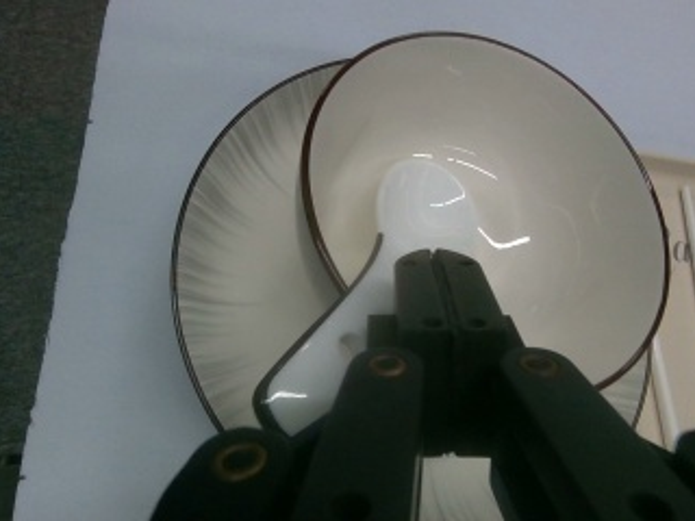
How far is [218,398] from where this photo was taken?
14.6cm

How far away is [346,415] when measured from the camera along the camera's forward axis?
0.201ft

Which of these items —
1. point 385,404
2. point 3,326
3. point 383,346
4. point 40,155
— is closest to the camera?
point 385,404

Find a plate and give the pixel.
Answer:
(235,270)

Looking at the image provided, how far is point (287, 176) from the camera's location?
0.610 ft

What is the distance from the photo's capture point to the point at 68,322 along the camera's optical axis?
0.551 feet

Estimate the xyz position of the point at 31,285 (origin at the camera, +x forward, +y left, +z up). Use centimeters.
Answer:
(79.1, 50.1, -4.0)

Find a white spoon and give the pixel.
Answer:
(361, 315)

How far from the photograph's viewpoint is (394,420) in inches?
2.36

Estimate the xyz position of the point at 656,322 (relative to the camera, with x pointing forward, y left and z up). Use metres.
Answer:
(0.131, -0.092, -0.018)

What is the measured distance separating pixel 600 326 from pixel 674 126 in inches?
7.98

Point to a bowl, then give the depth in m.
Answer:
(578,218), 0.162 m

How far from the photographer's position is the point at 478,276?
3.79 inches

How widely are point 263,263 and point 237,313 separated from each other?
2.2 cm

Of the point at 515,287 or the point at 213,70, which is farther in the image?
the point at 213,70

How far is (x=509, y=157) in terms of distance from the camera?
0.17 m

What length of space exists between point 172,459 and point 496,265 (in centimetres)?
13.4

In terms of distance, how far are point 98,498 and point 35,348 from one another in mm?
738

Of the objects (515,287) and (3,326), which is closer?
(515,287)

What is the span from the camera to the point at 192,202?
0.15 metres
